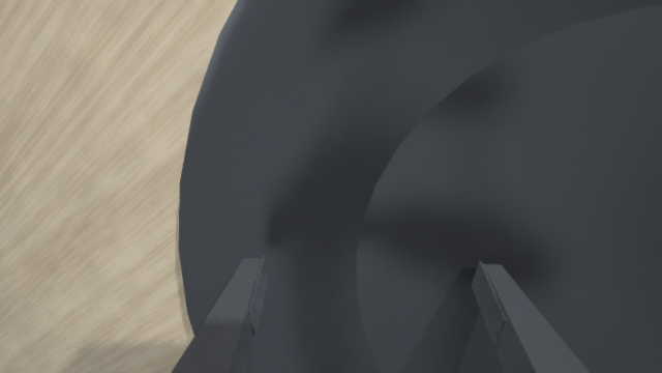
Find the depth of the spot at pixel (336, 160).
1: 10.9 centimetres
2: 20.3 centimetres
1
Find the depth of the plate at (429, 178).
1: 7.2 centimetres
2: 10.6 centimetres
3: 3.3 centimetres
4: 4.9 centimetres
2
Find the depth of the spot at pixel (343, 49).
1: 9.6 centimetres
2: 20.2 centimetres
1
